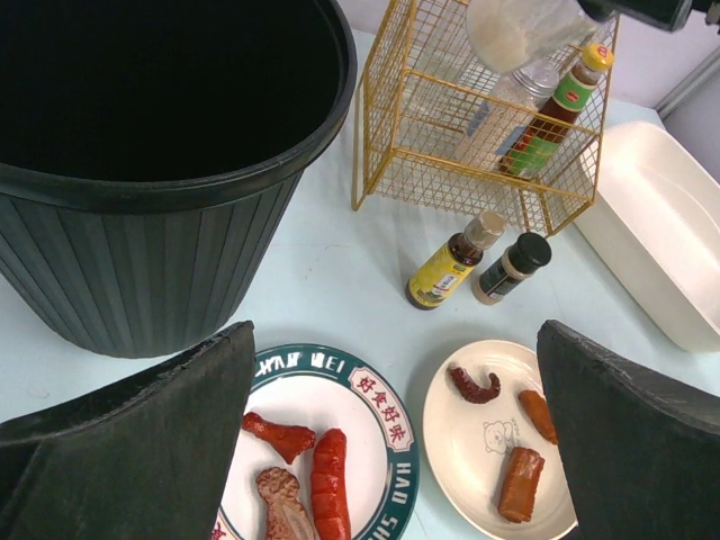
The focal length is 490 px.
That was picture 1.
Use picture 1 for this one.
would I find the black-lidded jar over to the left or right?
right
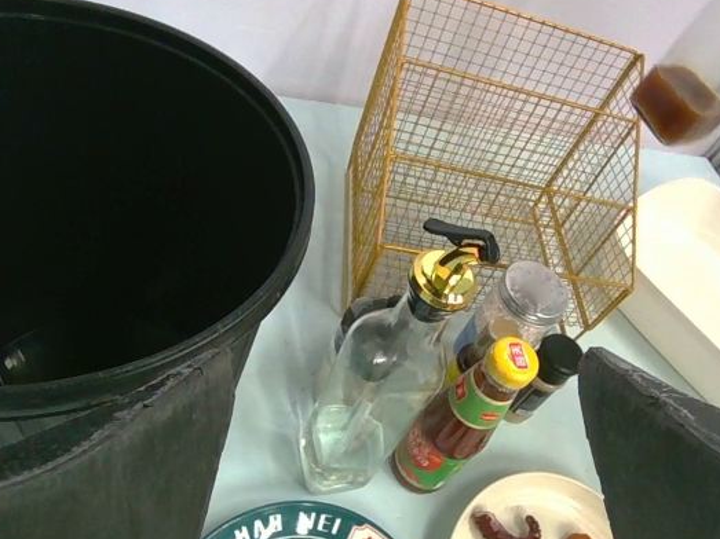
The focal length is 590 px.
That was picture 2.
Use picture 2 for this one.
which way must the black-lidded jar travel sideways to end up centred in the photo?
left
